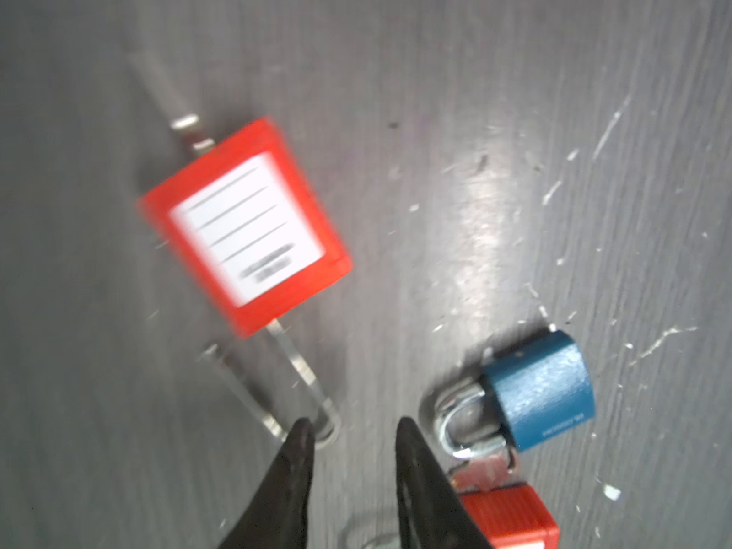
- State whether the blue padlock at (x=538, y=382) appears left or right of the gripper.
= right
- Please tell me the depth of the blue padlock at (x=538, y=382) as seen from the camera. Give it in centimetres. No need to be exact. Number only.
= 12
